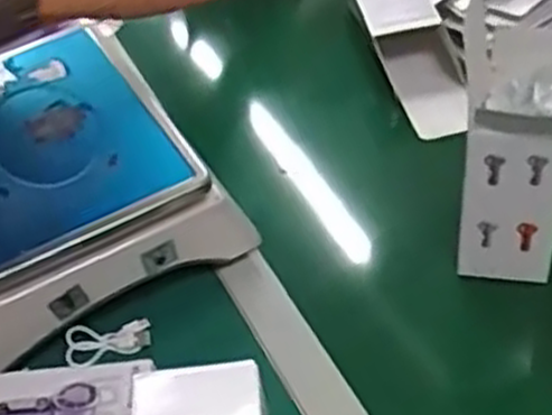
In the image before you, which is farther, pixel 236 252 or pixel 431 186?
pixel 431 186

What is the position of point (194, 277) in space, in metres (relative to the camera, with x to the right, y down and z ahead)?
(-0.070, 0.060, 0.751)

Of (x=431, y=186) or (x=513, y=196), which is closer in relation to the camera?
(x=513, y=196)

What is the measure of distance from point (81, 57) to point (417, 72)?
0.360 m

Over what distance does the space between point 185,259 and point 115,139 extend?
11.3 cm

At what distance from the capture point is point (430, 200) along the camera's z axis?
915 millimetres

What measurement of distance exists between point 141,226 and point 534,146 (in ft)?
0.962

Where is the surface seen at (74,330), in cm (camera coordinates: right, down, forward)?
(-16.1, 9.8, 69.9)

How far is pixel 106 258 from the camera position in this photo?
0.674 meters

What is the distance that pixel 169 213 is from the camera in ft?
2.231

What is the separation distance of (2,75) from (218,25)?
1.784 feet

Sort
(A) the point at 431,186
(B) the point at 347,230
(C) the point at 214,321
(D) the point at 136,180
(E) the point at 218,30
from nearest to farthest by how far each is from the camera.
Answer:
(D) the point at 136,180, (C) the point at 214,321, (A) the point at 431,186, (E) the point at 218,30, (B) the point at 347,230

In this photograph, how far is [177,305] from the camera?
74.4 cm

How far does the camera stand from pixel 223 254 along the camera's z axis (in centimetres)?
73.0

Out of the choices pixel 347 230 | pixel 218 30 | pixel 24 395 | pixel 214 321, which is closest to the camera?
pixel 24 395

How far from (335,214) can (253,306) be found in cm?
116.1

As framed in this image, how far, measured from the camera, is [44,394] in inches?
23.93

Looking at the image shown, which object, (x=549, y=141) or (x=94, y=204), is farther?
(x=94, y=204)

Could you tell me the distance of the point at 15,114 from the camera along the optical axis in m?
0.765

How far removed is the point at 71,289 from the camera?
674 mm

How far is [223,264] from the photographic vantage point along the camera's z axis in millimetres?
761

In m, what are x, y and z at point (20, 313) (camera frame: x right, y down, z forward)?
(-0.194, 0.080, 0.663)

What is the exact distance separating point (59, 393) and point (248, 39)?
0.877 m
